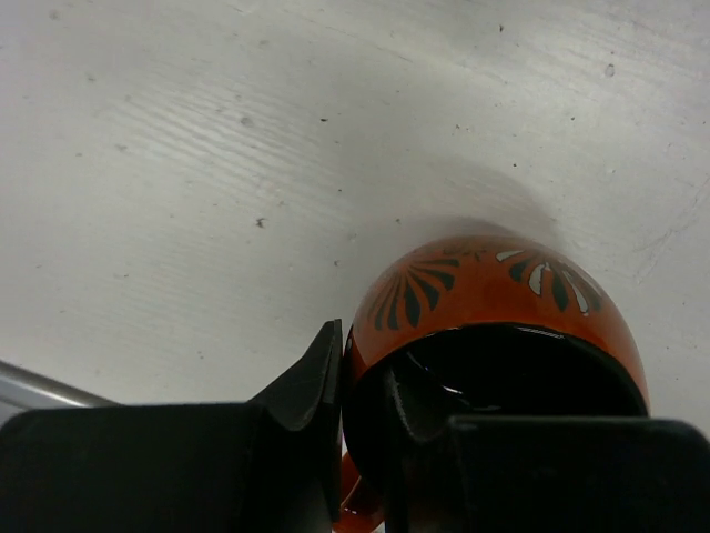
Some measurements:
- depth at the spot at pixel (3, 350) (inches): 8.1
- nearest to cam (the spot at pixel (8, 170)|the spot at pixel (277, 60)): spot at pixel (277, 60)
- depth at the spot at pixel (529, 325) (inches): 3.9
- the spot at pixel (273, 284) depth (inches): 6.8
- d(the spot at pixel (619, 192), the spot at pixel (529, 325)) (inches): 2.9
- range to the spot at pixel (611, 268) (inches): 5.9
